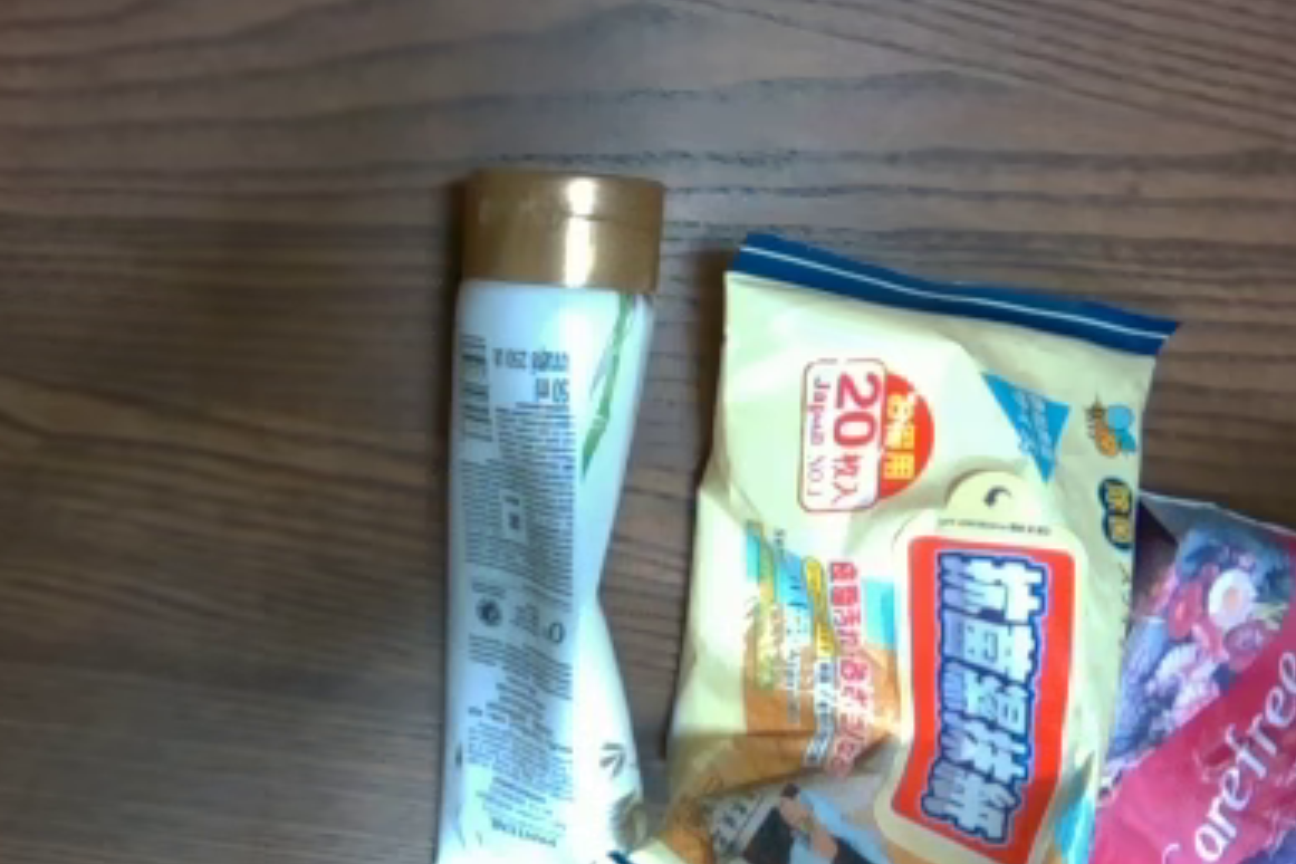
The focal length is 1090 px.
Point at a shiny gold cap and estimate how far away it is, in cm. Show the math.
Location: (560, 226)
Edges: (467, 221), (657, 237)
Span in the image = sqrt((657 - 467)**2 + (237 - 221)**2) = 191 px
Physical span ~ 4.5 cm
Distance = focal length * physical span / span in the image = 1090 * 4.5 / 191 = 25.7 cm
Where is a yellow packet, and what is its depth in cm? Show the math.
Location: (915, 493)
Edges: (693, 619), (1112, 687)
Span in the image = sqrt((1112 - 693)**2 + (687 - 619)**2) = 424 px
Physical span ~ 11.0 cm
Distance = focal length * physical span / span in the image = 1090 * 11.0 / 424 = 28.3 cm
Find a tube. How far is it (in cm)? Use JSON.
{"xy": [537, 822], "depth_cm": 29.4}
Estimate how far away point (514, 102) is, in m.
0.279
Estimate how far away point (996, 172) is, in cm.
29.6
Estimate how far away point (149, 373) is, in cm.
28.9
